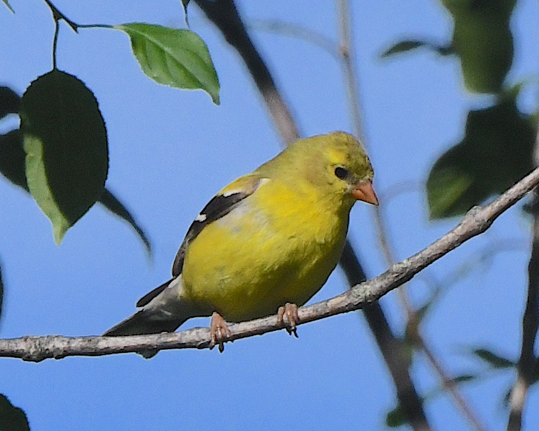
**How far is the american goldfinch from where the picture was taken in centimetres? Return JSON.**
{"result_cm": 34.7}

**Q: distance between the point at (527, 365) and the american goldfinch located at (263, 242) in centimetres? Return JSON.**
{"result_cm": 9.1}

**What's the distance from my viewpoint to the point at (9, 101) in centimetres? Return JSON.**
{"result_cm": 27.2}

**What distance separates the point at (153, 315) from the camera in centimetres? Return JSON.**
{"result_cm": 40.4}

